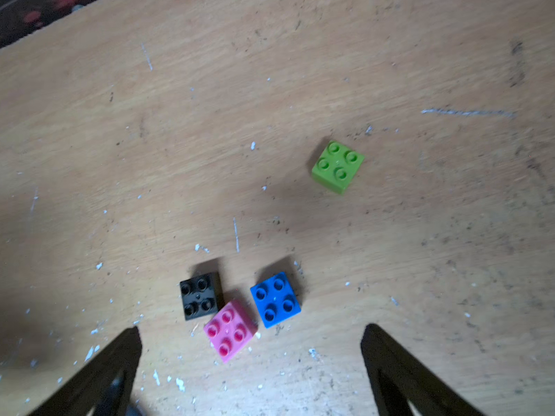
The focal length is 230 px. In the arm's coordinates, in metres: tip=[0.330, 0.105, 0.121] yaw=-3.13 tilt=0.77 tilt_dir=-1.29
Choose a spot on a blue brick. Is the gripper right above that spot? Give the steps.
Blue brick: pixel (274, 298)
Going straight down, the gripper lands at: (276, 308)
Gap right in the image ~ -0.002 m
Gap up in the image ~ 0.007 m
Image right, in the arm's axes = (cos(yaw), sin(yaw)) = (cos(-3.13), sin(-3.13)) = (-1.000, -0.012)
Image up, in the arm's axes = (-sin(yaw), cos(yaw)) = (0.012, -1.000)
Move = gap right * image right + gap up * image up = -0.002 * (-1.000, -0.012) + 0.007 * (0.012, -1.000) = (0.002, -0.007) m
Target = tip + move = (0.330, 0.105) + (0.002, -0.007) = (0.332, 0.098) m
Length of the move = sqrt(0.002**2 + (-0.007)**2) = 0.007 m
Lined up (within 0.02 m)? 0.007 < 0.02, so yes
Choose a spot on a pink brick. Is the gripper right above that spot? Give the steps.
Pink brick: pixel (230, 330)
Going straight down, the gripper lands at: (276, 308)
Gap right in the image ~ -0.038 m
Gap up in the image ~ -0.017 m
Image right, in the arm's axes = (cos(yaw), sin(yaw)) = (cos(-3.13), sin(-3.13)) = (-1.000, -0.012)
Image up, in the arm's axes = (-sin(yaw), cos(yaw)) = (0.012, -1.000)
Move = gap right * image right + gap up * image up = -0.038 * (-1.000, -0.012) + (-0.017) * (0.012, -1.000) = (0.038, 0.017) m
Target = tip + move = (0.330, 0.105) + (0.038, 0.017) = (0.368, 0.122) m
Length of the move = sqrt(0.038**2 + 0.017**2) = 0.042 m
Lined up (within 0.02 m)? 0.042 >= 0.02, so no
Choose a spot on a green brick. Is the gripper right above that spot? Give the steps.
Green brick: pixel (339, 162)
Going straight down, the gripper lands at: (276, 308)
Gap right in the image ~ 0.057 m
Gap up in the image ~ 0.109 m
Image right, in the arm's axes = (cos(yaw), sin(yaw)) = (cos(-3.13), sin(-3.13)) = (-1.000, -0.012)
Image up, in the arm's axes = (-sin(yaw), cos(yaw)) = (0.012, -1.000)
Move = gap right * image right + gap up * image up = 0.057 * (-1.000, -0.012) + 0.109 * (0.012, -1.000) = (-0.056, -0.110) m
Target = tip + move = (0.330, 0.105) + (-0.056, -0.110) = (0.274, -0.005) m
Length of the move = sqrt((-0.056)**2 + (-0.110)**2) = 0.123 m
Lined up (within 0.02 m)? 0.123 >= 0.02, so no
